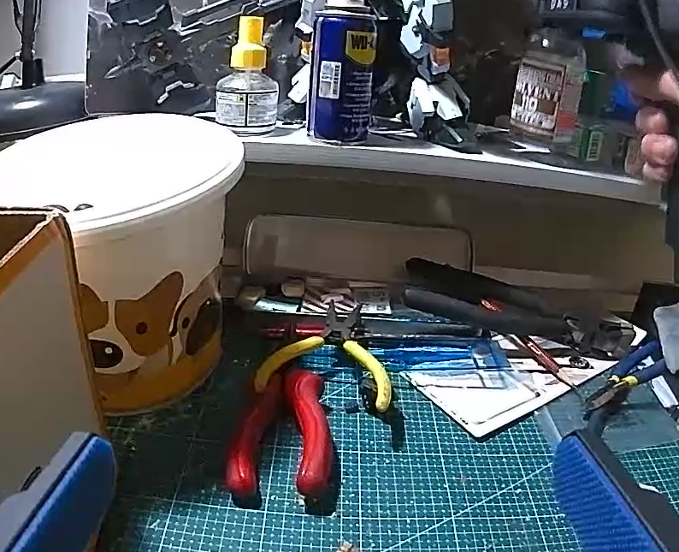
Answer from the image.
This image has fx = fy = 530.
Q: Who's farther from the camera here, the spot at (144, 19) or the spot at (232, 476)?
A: spot at (144, 19)
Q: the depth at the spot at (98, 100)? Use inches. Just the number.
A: 14.9
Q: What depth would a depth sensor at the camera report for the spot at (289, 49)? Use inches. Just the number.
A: 14.4
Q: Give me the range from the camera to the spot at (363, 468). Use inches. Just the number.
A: 11.3
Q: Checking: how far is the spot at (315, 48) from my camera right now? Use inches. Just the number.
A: 13.2
